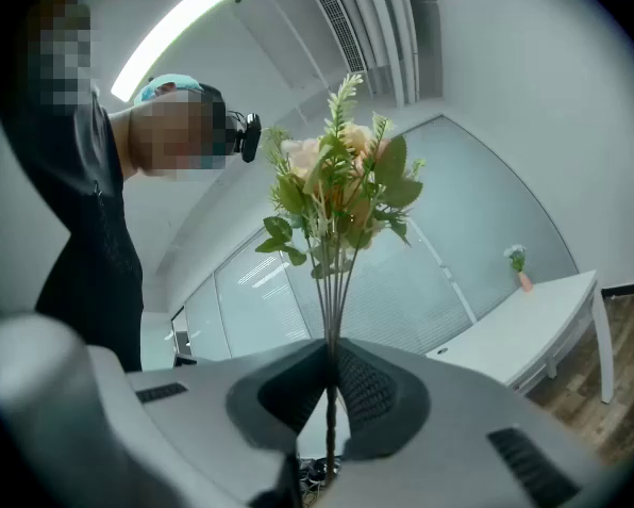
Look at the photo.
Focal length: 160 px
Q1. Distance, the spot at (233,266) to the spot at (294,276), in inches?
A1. 35.3 inches.

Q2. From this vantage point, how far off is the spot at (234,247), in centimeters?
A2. 183.4 centimeters.

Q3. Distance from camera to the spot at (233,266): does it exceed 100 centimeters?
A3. Yes.

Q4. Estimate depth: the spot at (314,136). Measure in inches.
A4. 66.3 inches.

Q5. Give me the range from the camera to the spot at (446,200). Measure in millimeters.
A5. 980 millimeters.

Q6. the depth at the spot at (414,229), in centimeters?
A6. 104.9 centimeters.

